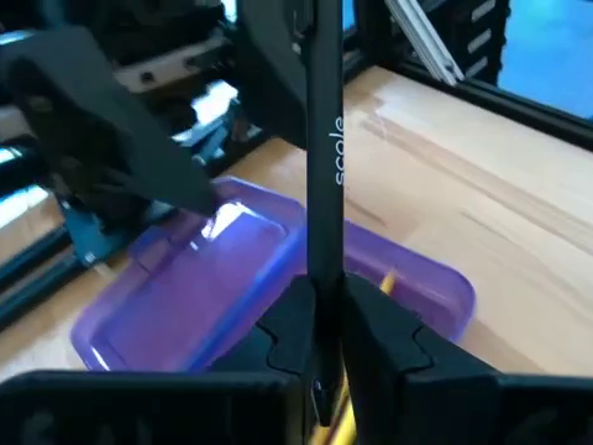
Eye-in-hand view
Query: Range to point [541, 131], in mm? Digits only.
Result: 382
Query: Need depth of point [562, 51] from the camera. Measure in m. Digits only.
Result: 1.556
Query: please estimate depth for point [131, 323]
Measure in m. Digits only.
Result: 0.358
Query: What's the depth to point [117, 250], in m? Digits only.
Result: 0.412
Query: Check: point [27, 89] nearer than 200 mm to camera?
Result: yes
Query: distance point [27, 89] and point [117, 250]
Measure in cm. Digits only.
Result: 31.0
